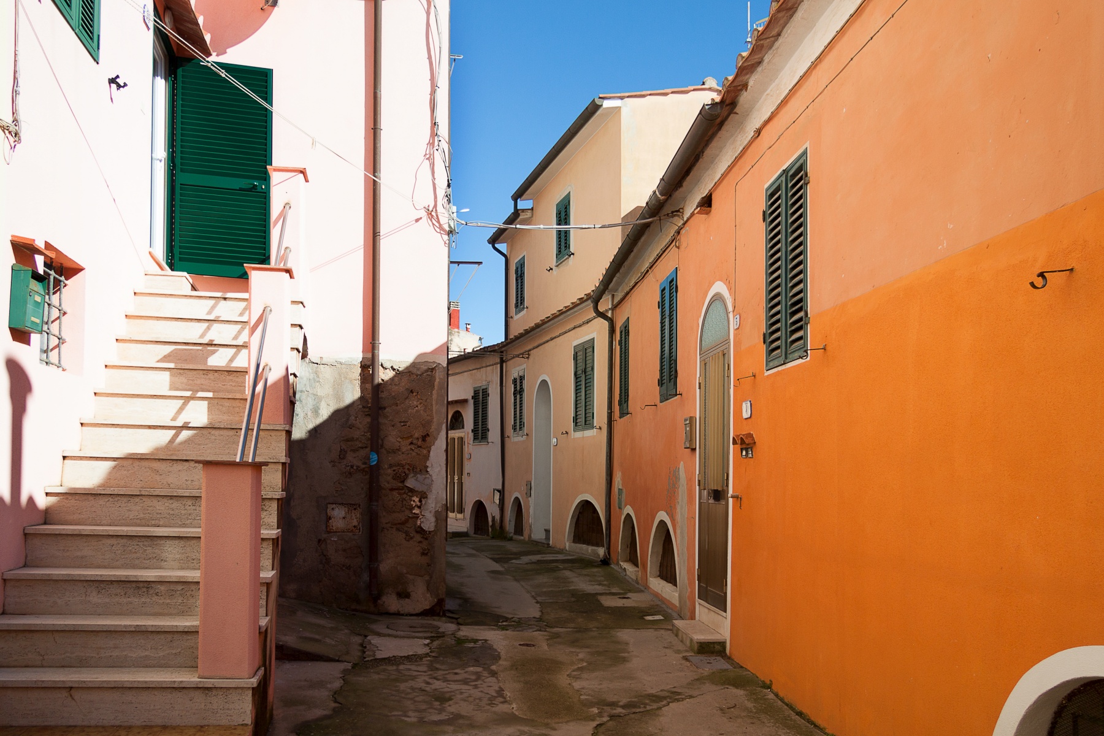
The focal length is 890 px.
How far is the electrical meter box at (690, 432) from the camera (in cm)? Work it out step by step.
Edge pixels: (690, 416), (690, 449)
True size ≈ 31.5 cm
Apparent size = 449 - 416 = 33 px
Distance from the camera = focal length · true size / apparent size = 890 · 31.5 / 33 = 849.5 cm
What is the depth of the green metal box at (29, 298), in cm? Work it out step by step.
Edge pixels: (29, 268), (25, 331)
True size ≈ 31.1 cm
Apparent size = √((29 - 25)² + (331 - 268)²) = 63 px
Distance from the camera = focal length · true size / apparent size = 890 · 31.1 / 63 = 439.3 cm
